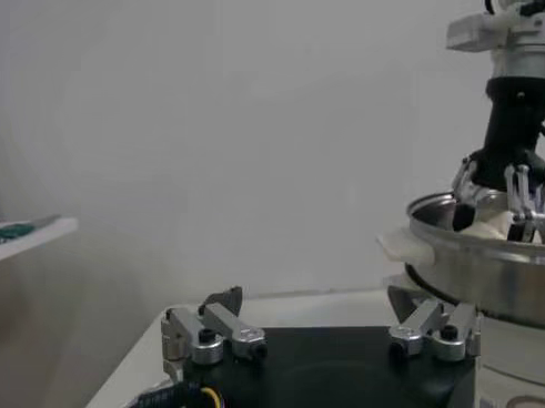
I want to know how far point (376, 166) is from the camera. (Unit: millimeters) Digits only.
686
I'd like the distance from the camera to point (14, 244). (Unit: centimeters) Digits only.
51.9
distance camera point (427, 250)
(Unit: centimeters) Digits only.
35.7
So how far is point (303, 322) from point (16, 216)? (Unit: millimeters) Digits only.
614
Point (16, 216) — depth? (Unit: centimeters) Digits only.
76.8
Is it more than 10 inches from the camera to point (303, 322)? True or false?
true
